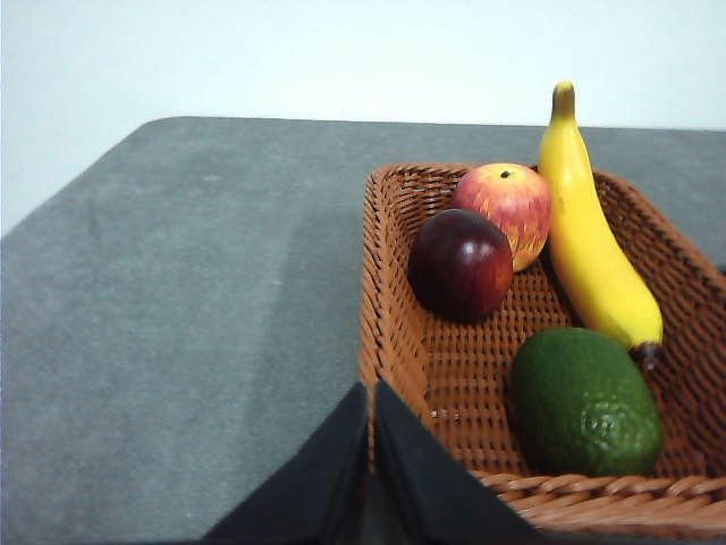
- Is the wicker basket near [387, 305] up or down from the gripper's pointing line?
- Down.
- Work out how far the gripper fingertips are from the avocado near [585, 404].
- Around 12.5cm.
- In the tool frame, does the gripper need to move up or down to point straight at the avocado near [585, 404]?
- Down.
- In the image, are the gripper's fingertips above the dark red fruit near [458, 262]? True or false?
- False.
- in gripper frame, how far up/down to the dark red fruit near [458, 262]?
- 2.6cm down.
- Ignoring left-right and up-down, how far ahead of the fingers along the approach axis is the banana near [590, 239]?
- Around 21.4cm.
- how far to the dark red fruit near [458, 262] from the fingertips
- Around 18.1cm.
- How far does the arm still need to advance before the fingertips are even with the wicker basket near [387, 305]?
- Around 12.5cm.
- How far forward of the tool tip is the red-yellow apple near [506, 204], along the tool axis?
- Around 22.0cm.
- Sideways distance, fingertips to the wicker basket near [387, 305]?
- 0.7cm to the right.
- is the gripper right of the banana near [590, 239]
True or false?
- False.
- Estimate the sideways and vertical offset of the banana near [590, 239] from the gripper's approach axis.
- 14.0cm to the right and 2.5cm down.
